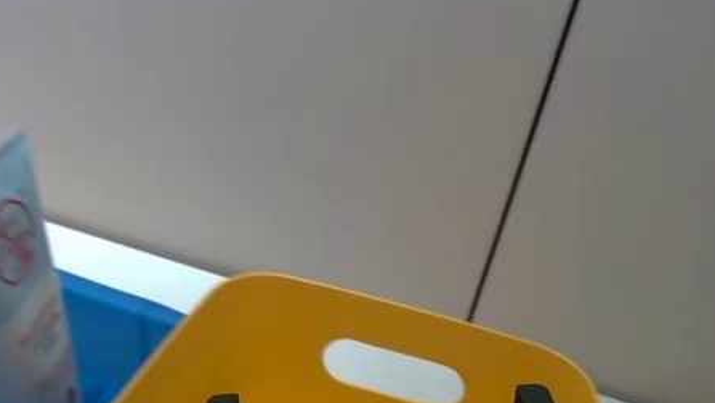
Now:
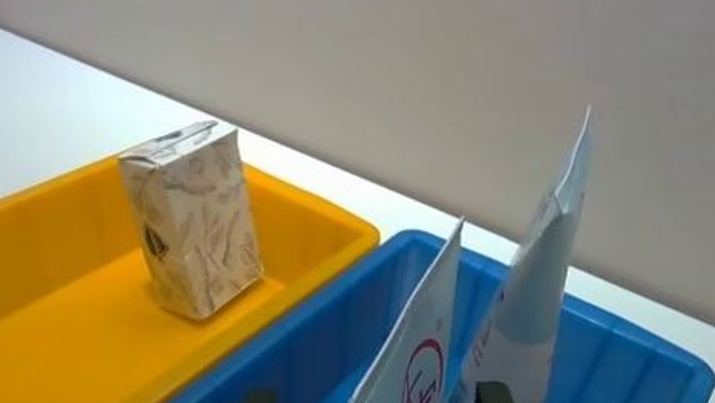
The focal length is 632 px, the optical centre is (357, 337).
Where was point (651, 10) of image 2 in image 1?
[156, 41]
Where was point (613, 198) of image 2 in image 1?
[184, 201]
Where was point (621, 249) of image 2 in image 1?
[205, 245]
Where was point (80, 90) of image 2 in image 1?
out of view
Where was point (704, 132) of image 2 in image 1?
[225, 140]
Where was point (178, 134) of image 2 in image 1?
out of view
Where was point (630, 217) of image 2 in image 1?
[202, 217]
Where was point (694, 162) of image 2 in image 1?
[227, 166]
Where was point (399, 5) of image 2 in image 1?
out of view
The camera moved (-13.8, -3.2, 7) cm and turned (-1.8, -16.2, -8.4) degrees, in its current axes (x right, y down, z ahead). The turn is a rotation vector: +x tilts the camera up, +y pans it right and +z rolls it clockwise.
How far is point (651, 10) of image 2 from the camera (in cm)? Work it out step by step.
In image 1: (156, 41)
Lens distortion: small
With the camera's turn undone = (156, 41) rotated by (1.8, 16.2, 8.4) degrees = (384, 15)
Shift in x = 384 - 651 = -267 px
Pixels from centre = 384 - 357 = 27 px
Depth = (focal length · move right - pixels from centre · move ahead) / shift = (632 · (-13.8) - 27 · 7) / (-267) = (-8721.6 - 189) / (-267) = -8910.6 / (-267) = 33.4 cm
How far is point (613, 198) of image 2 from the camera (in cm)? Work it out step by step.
In image 1: (184, 201)
Lens distortion: small
With the camera's turn undone = (184, 201) rotated by (1.8, 16.2, 8.4) degrees = (388, 174)
Shift in x = 388 - 613 = -225 px
Pixels from centre = 388 - 357 = 31 px
Depth = (focal length · move right - pixels from centre · move ahead) / shift = (632 · (-13.8) - 31 · 7) / (-225) = (-8721.6 - 217) / (-225) = -8938.6 / (-225) = 39.7 cm
